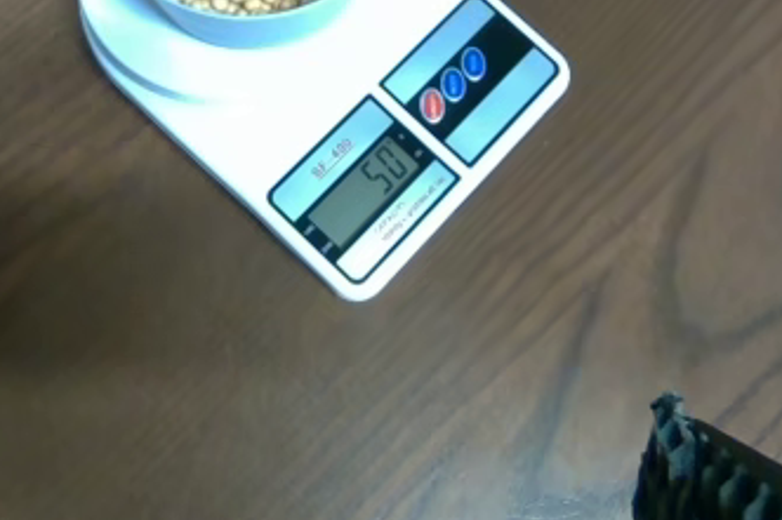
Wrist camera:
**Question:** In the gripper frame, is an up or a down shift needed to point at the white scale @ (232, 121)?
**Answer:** down

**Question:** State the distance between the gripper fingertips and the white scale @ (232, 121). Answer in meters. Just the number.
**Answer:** 0.253

